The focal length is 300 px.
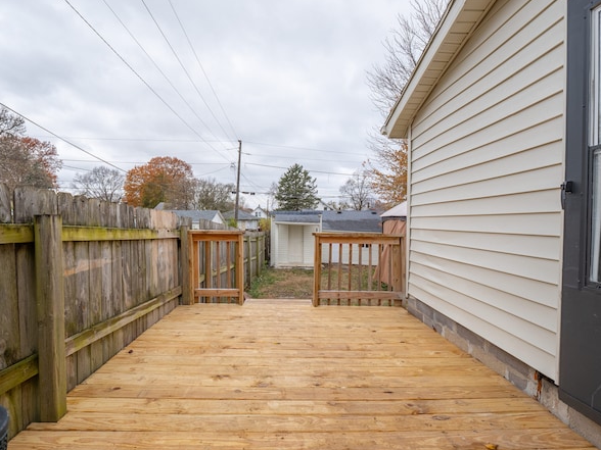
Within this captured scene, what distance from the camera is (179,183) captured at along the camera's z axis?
29388mm

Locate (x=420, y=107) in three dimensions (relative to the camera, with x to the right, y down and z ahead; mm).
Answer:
(1423, -1394, 3575)

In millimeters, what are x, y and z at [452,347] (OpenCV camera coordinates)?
(1299, 1054, 2589)

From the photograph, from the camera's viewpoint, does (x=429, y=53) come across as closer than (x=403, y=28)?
Yes

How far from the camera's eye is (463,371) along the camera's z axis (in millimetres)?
2132

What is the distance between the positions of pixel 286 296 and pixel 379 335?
15.8ft

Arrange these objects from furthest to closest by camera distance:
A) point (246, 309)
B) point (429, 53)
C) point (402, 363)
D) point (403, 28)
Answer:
point (403, 28) > point (246, 309) > point (429, 53) > point (402, 363)

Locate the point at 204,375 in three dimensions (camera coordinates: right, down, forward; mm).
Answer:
(-645, 1011, 1987)

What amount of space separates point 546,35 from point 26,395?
346 centimetres

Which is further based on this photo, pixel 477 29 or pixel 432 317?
pixel 432 317

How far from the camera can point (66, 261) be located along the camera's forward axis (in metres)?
1.75

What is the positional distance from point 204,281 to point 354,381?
9.73 feet

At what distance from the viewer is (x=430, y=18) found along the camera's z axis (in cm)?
831

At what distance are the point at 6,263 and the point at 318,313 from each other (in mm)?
2819

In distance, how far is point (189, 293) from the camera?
148 inches

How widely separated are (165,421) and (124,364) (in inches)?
34.1

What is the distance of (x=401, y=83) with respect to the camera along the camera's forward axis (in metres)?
9.54

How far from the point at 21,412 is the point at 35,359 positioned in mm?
239

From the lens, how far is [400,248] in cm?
393

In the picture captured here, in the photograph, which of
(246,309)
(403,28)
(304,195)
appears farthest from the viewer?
(304,195)

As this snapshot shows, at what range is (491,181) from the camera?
2304mm

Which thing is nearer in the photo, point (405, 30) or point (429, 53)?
point (429, 53)

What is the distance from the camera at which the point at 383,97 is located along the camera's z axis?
10022 mm
